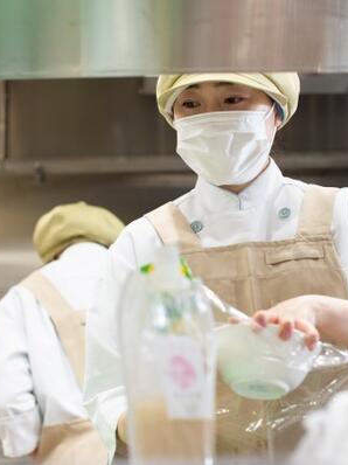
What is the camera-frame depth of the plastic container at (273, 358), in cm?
110.7
